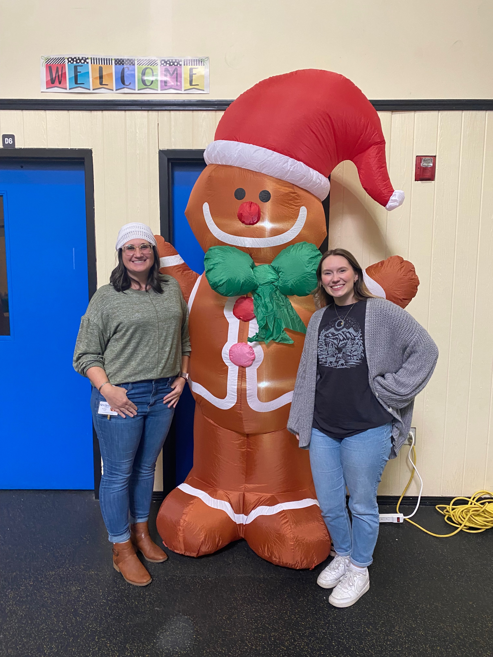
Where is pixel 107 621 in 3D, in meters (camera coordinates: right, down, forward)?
(-0.51, 1.07, 1.52)

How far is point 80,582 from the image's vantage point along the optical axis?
1732 mm

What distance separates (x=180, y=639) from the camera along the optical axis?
4.73ft

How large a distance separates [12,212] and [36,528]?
5.59ft

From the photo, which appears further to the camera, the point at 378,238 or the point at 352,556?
the point at 378,238

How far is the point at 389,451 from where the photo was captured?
1567mm

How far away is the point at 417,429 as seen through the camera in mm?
2322

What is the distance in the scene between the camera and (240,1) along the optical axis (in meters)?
2.11

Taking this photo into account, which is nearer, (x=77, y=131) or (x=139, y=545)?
(x=139, y=545)

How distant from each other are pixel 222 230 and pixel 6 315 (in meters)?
1.49

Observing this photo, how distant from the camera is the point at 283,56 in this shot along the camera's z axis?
2141 millimetres

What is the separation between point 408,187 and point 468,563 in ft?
6.05

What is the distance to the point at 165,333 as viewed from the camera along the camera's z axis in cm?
164

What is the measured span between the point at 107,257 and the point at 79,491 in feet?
4.63

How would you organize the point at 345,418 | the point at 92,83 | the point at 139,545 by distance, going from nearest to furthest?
1. the point at 345,418
2. the point at 139,545
3. the point at 92,83

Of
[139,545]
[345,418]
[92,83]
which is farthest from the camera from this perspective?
[92,83]

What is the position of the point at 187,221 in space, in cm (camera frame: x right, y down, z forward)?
(-32, -58, 227)

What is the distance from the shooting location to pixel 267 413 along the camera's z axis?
5.87ft

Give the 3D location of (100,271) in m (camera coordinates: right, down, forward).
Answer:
(-0.80, -0.31, 2.29)

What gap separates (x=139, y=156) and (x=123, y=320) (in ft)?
3.62

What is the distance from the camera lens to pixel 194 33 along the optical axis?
7.02ft

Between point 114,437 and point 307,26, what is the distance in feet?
7.18
